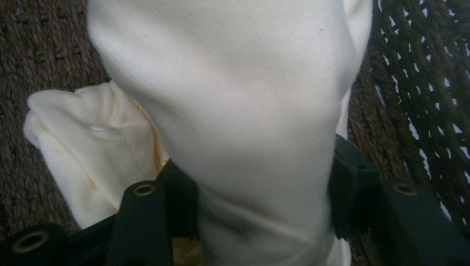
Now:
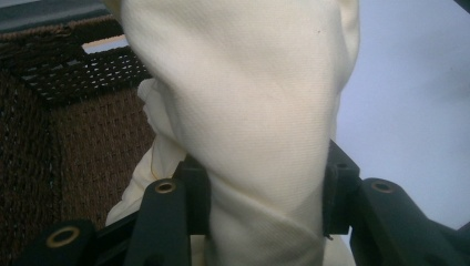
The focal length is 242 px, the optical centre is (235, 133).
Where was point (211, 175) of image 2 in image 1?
moved
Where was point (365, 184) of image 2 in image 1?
on the gripper
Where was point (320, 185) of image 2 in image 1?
moved
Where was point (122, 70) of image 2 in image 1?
out of view
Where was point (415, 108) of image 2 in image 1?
out of view
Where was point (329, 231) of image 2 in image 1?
on the gripper
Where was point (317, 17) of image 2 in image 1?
moved
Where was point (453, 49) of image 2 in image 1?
out of view
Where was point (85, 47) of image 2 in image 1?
out of view
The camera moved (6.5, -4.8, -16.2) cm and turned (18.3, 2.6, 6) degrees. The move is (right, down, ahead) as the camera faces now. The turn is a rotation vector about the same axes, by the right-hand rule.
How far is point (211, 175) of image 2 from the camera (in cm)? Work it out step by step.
In image 1: it moved, so can't triangulate
Depth by eye ≈ 7.5 cm
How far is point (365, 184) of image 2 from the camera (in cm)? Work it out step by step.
In image 1: it moves with the camera, so can't triangulate
Depth by eye ≈ 7.2 cm
